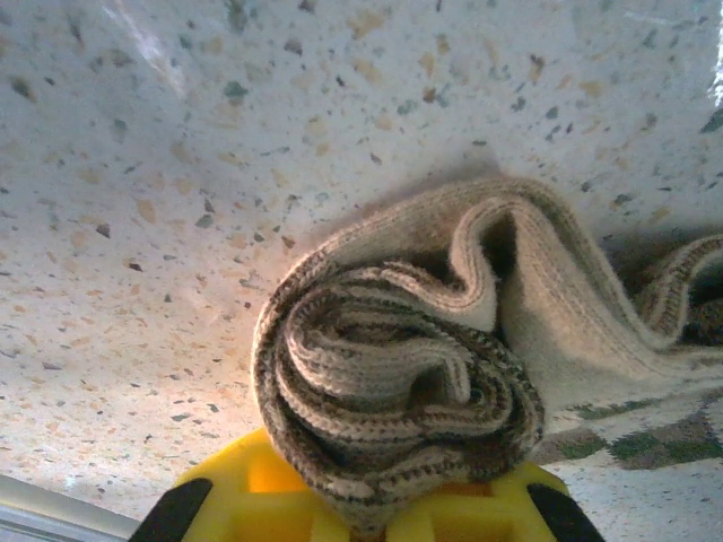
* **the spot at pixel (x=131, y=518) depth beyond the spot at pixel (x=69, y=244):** 8.8 centimetres
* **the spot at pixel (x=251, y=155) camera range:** 6.3 centimetres
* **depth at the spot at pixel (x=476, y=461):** 6.7 centimetres
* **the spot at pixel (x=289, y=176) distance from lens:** 6.6 centimetres
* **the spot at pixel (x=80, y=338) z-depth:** 8.9 centimetres
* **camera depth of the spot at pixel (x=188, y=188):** 6.6 centimetres
